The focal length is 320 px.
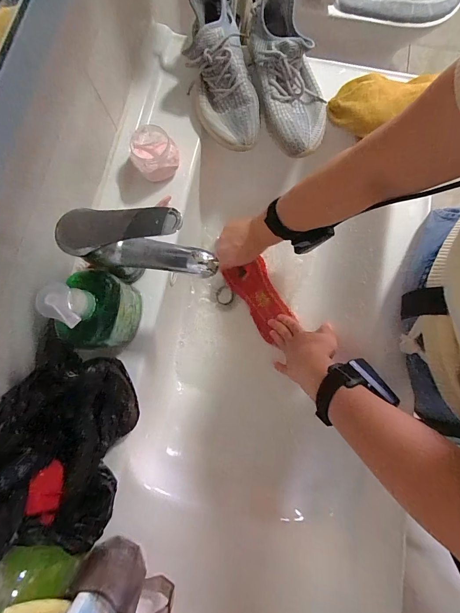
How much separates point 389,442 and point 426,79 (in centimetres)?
51.1

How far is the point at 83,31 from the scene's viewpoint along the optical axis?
308mm

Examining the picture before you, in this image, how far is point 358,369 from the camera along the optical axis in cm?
41.3

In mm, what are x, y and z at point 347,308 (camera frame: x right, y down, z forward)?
(186, -3, 510)

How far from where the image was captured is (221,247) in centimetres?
51.8

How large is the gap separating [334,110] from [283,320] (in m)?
0.35

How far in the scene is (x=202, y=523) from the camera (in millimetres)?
434

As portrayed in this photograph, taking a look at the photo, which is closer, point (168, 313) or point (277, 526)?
point (277, 526)

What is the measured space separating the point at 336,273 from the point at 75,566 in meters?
0.50

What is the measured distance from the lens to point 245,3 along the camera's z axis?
1.10 m

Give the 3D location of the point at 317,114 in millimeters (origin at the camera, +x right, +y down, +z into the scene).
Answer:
(133, -294, 447)

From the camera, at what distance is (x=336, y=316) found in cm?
51.9

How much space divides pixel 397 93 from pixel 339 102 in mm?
80

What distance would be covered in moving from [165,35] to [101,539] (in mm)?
718

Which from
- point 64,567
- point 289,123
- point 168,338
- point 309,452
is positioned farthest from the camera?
point 168,338

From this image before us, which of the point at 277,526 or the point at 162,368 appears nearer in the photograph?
the point at 277,526

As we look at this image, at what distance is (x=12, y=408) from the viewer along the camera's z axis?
1.139ft

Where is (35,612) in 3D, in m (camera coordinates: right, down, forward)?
(-0.155, 0.239, 0.289)

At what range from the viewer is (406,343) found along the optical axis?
0.40 meters

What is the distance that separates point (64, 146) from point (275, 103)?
0.968 feet

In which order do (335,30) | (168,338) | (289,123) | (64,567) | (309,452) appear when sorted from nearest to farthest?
(64,567), (289,123), (309,452), (168,338), (335,30)

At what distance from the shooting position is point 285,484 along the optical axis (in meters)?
0.47

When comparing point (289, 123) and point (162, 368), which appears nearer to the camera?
point (289, 123)
